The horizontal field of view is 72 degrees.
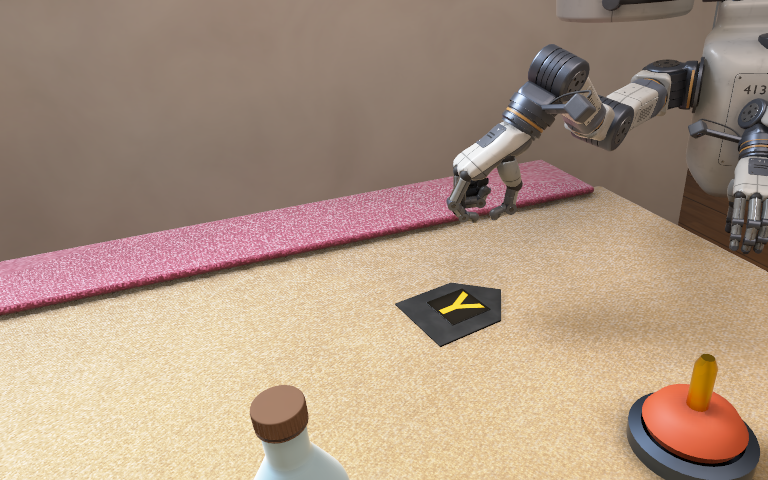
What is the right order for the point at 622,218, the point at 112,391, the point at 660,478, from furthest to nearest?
the point at 622,218 → the point at 112,391 → the point at 660,478

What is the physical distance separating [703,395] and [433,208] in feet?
2.217

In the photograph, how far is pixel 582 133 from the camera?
2.758 feet

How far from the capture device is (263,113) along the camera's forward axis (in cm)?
172.3

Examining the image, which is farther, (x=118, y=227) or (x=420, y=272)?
(x=118, y=227)

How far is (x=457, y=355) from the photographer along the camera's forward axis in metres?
0.726

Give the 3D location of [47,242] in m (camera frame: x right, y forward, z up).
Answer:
(-1.076, 1.703, -0.008)

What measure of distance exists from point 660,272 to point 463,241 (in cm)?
33.9

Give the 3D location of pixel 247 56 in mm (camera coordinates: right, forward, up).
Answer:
(-420, 1640, 565)

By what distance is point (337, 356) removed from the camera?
2.451 feet

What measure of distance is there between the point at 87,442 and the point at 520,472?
50.8 cm

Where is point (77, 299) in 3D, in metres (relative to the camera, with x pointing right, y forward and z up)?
(-0.542, 0.943, -0.105)

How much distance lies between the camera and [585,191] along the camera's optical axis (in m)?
1.150

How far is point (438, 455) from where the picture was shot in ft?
1.905

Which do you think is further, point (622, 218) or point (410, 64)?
point (410, 64)

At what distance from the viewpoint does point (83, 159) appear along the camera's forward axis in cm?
163.2

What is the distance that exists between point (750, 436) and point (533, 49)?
161.4cm

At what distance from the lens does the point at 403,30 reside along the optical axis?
1736 millimetres

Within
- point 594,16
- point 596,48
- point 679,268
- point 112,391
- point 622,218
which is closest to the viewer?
point 112,391

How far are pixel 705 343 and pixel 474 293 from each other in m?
0.321

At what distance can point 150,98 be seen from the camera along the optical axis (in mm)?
1613

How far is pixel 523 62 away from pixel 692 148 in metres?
0.928

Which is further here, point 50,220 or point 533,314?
point 50,220
